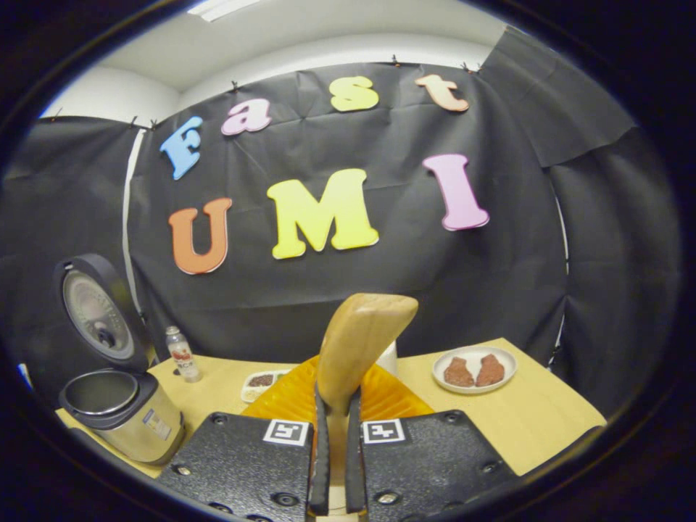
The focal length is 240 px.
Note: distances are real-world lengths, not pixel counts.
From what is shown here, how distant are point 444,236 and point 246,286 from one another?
0.680 m

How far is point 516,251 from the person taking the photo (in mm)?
653

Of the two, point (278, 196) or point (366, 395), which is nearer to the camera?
point (366, 395)

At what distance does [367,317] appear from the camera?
0.280 feet

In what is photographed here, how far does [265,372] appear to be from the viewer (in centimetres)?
55.1

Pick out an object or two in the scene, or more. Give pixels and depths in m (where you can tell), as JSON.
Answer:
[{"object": "open cooker", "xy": [119, 409]}, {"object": "spoon", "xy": [365, 333], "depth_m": 0.086}, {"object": "bottle", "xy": [182, 353], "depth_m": 0.458}]

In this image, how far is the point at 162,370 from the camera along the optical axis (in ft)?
1.681

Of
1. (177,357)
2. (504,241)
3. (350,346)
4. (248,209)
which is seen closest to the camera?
(350,346)

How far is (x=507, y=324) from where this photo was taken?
653 millimetres

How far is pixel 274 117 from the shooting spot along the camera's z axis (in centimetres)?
77.3

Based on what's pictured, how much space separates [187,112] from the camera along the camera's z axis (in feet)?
2.392

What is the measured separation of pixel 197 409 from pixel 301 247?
2.067ft

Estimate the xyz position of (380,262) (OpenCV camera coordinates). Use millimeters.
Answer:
(100, 4, 716)

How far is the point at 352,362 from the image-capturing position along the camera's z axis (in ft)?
0.285

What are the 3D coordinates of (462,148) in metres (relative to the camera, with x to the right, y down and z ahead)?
(0.427, -0.466, 0.689)

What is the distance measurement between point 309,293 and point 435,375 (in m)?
0.470

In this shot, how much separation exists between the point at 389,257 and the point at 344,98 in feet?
2.590

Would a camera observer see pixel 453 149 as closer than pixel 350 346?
No
